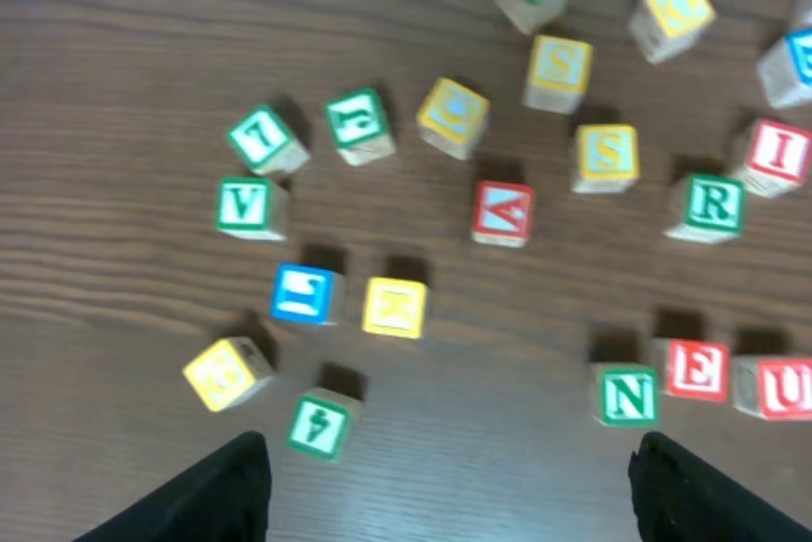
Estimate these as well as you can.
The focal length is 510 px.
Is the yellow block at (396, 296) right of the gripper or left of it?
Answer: left
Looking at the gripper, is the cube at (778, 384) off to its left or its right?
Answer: right
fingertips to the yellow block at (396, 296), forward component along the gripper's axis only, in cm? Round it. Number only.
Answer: 18
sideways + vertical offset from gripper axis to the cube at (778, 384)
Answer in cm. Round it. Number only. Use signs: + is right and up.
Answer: [17, -9]
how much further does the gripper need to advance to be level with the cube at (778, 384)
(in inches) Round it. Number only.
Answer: 6
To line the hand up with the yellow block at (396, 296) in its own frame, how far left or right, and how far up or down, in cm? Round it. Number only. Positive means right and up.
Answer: [-3, -6]
